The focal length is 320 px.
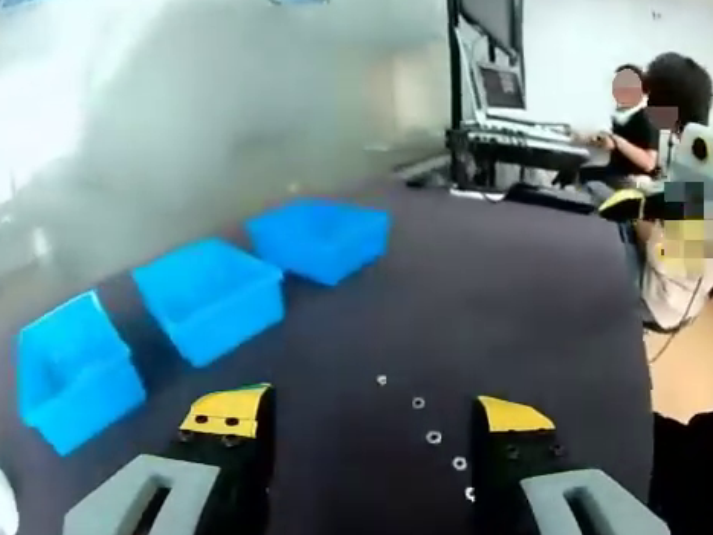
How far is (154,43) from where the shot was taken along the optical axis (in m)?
0.382

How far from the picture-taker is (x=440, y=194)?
0.696 m

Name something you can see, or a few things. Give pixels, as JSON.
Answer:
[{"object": "frosted glass wall", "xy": [179, 84]}]

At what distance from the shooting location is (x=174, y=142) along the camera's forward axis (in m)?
0.491

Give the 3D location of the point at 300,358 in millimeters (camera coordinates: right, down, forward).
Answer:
(-50, 80, 276)

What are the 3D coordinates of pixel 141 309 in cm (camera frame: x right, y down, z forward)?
(-28.2, 5.7, 35.4)

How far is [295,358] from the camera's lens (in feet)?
0.905

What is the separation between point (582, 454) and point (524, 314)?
169 mm

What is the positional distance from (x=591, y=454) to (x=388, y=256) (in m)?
0.348

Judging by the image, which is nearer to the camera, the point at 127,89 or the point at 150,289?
the point at 150,289

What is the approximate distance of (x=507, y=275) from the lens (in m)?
0.369

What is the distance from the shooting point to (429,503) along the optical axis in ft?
0.489

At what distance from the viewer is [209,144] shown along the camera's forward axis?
551 millimetres

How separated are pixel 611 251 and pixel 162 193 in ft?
2.523

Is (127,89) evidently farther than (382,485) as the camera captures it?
Yes

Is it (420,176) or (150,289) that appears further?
(420,176)

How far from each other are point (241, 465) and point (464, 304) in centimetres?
29.6

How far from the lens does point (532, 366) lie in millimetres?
236
